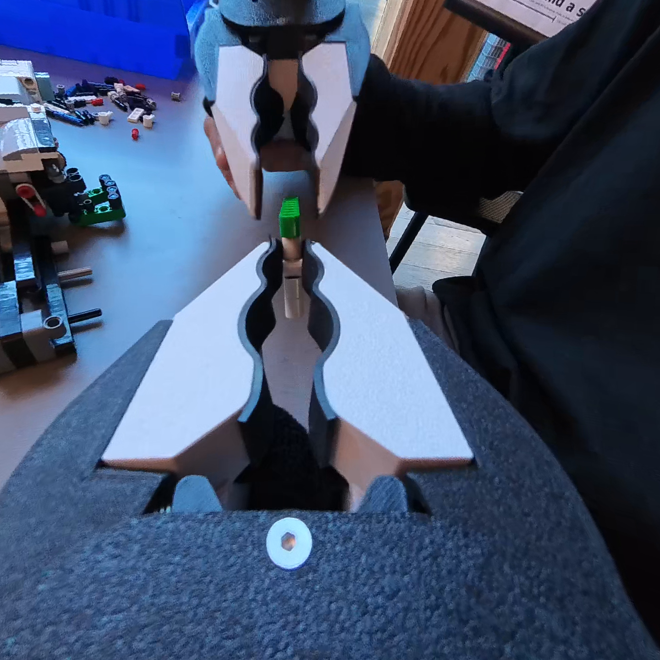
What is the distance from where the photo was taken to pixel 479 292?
41.7 centimetres

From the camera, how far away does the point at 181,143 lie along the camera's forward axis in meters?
0.31

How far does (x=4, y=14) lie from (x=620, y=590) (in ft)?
1.85

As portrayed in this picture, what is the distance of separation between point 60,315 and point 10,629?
0.17 m

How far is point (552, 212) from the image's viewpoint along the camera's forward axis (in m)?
0.32

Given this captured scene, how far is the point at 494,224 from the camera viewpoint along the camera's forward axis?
458mm

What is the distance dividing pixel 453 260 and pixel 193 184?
149.6 centimetres

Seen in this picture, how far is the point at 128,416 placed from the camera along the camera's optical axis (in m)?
0.07

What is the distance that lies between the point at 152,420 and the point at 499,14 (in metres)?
0.71

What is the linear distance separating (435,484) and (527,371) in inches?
11.23

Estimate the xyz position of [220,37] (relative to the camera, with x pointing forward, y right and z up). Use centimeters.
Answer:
(18.0, -6.1, 16.3)

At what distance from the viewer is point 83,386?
0.549 ft

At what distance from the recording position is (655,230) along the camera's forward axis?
0.24m

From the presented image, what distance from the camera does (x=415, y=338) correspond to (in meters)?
0.09

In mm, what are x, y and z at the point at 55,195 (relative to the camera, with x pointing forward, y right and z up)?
(194, -162, 80)

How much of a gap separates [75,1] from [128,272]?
330mm

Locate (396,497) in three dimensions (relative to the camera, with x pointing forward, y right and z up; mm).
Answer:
(63, 10, -25)

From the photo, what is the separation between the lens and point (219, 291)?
10.3 centimetres
